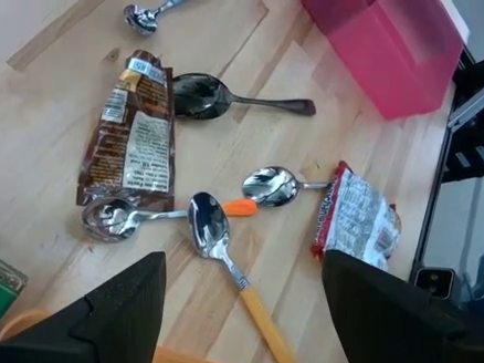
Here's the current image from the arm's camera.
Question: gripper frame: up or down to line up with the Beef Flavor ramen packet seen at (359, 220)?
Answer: down

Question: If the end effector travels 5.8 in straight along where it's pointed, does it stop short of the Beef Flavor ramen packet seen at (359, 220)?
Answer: yes

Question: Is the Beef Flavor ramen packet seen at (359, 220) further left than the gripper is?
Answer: no

